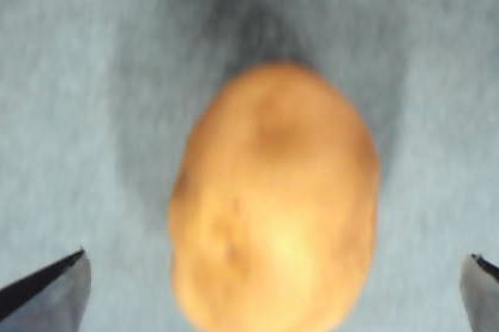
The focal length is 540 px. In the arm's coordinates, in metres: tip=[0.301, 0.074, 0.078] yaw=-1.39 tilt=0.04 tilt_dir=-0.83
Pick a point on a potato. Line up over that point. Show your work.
Potato: at (276, 223)
Where the gripper would land: (283, 250)
Gap right in the image ~ -0.002 m
Gap up in the image ~ 0.007 m
Image right, in the arm's axes = (cos(yaw), sin(yaw)) = (cos(-1.39), sin(-1.39)) = (0.180, -0.984)
Image up, in the arm's axes = (-sin(yaw), cos(yaw)) = (0.984, 0.180)
Move = gap right * image right + gap up * image up = -0.002 * (0.180, -0.984) + 0.007 * (0.984, 0.180) = (0.007, 0.003) m
New position = tip + move = (0.301, 0.074) + (0.007, 0.003) = (0.308, 0.077) m
Length of the move = sqrt(0.007**2 + 0.003**2) = 0.008 m
Lined up to begin with (within 0.02 m)? 0.008 < 0.02, so yes
